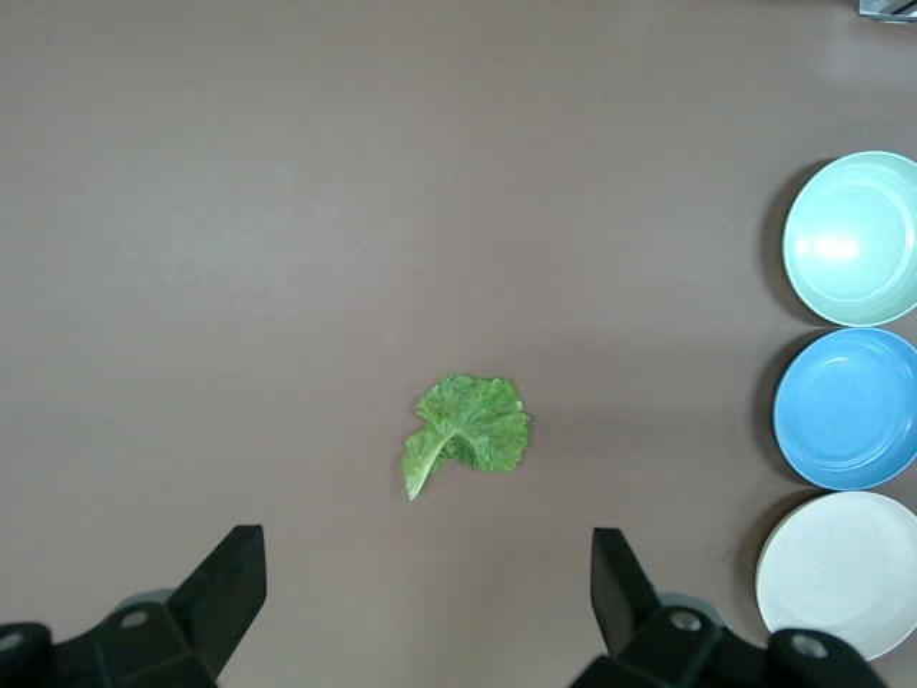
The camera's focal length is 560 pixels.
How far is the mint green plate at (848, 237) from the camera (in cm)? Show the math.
Actual size ~ 19.2 cm
Edges: (850, 155), (850, 324)
Apparent size = 324 - 155 = 169 px
Depth = focal length * actual size / apparent size = 560 * 19.2 / 169 = 63.6 cm
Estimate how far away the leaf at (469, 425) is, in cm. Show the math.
Actual size ~ 14.3 cm
Edges: (405, 444), (522, 410)
Apparent size = sqrt((522 - 405)**2 + (444 - 410)**2) = 122 px
Depth = focal length * actual size / apparent size = 560 * 14.3 / 122 = 65.6 cm
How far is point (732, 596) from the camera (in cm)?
70.3
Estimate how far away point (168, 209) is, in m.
0.615
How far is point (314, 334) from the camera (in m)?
0.639
